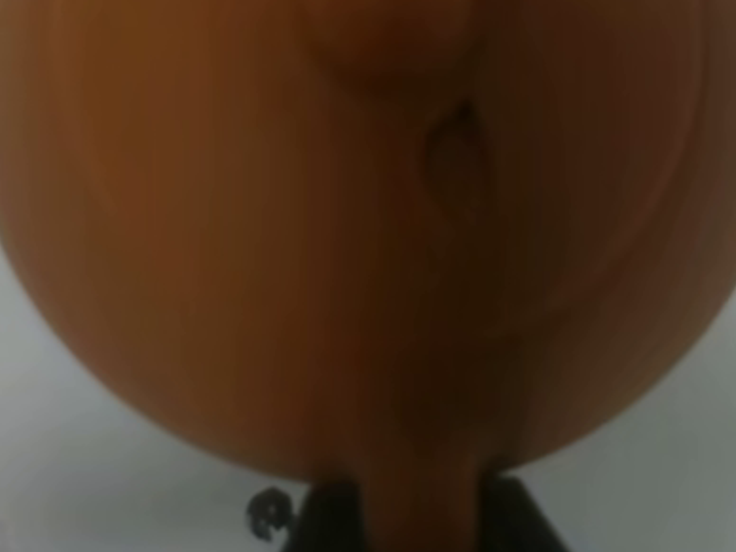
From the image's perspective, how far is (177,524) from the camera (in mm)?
201

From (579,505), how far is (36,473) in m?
0.111

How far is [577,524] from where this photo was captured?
0.784ft

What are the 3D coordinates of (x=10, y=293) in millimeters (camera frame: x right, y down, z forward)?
(-56, 3, 179)

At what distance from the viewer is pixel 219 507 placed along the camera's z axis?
0.203 metres

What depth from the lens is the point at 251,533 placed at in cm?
20.7

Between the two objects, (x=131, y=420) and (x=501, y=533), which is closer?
(x=501, y=533)

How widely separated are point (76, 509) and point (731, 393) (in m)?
0.142

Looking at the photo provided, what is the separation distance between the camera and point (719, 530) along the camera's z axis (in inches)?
10.24

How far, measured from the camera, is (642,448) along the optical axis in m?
0.243

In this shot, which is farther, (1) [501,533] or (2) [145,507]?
(2) [145,507]

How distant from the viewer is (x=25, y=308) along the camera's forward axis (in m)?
0.181

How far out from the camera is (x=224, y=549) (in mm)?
205

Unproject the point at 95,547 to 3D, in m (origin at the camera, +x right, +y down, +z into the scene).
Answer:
(-0.046, 0.046, 0.196)

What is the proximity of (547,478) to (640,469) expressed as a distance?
2.4cm

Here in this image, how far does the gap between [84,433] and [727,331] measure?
13.8cm
